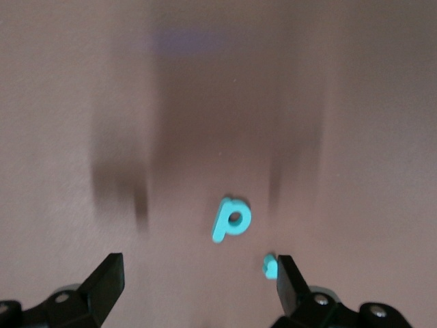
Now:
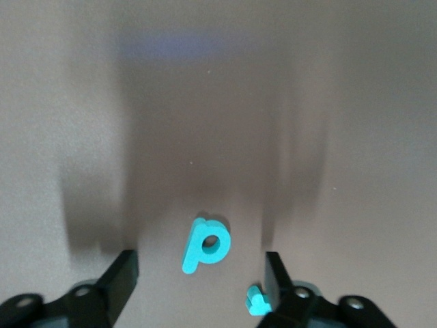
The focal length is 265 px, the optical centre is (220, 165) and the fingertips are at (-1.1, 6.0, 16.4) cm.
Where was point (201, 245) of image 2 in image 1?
[228, 219]
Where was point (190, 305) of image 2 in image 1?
[217, 268]
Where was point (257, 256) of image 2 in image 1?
[272, 230]
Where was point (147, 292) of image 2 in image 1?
[182, 256]
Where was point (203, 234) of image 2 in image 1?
[229, 210]
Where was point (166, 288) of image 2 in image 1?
[199, 254]
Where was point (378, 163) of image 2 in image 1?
[376, 153]
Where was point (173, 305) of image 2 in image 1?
[204, 267]
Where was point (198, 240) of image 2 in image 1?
[225, 215]
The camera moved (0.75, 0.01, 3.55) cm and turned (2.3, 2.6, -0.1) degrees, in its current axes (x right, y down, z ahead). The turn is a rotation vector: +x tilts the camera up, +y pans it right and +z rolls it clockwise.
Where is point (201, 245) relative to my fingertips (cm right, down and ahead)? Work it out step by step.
Same point in image 1: (228, 219)
Lens distortion: small
Without the rotation = (228, 219) rotated by (-2.3, -2.6, 0.1) degrees = (216, 230)
Disparity in x = 216 - 201 = 15 px
Pixels from centre = 216 - 220 = -4 px
Depth = (focal length * move right - pixels from centre * move ahead) / disparity = (265 * 0.75 - (-4) * 3.55) / 15 = (198.75 - (-14.2)) / 15 = 212.95 / 15 = 14.2 cm
Right of the camera = (x - centre x) * depth / focal length = (201 - 220) * 14.2 / 265 = -1.0 cm
Down from the camera = (y - centre y) * depth / focal length = (245 - 165) * 14.2 / 265 = 4.3 cm
From the fingertips = (right, down, depth) - fingertips = (-1.0, 4.3, 14.2) - (-1.1, 6.0, 16.4) = (0.1, -1.7, -2.2) cm
Between the fingers? no
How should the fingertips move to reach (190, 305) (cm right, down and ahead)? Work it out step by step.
Same point in image 1: (217, 268)
Lens distortion: small
Without the rotation = (217, 268) rotated by (-2.3, -2.6, 0.1) degrees = (205, 281)
Disparity in y = 281 - 305 = -24 px
Pixels from centre = 281 - 165 = 116 px
Depth = (focal length * move down - pixels from centre * move ahead) / disparity = (265 * 0.01 - 116 * 3.55) / (-24) = (2.65 - 411.8) / (-24) = -409.15 / (-24) = 17.0 cm
Right of the camera = (x - centre x) * depth / focal length = (190 - 220) * 17.0 / 265 = -1.9 cm
Down from the camera = (y - centre y) * depth / focal length = (305 - 165) * 17.0 / 265 = 9.0 cm
From the fingertips = (right, down, depth) - fingertips = (-1.9, 9.0, 17.0) - (-1.1, 6.0, 16.4) = (-0.8, 3.0, 0.6) cm
Between the fingers? no
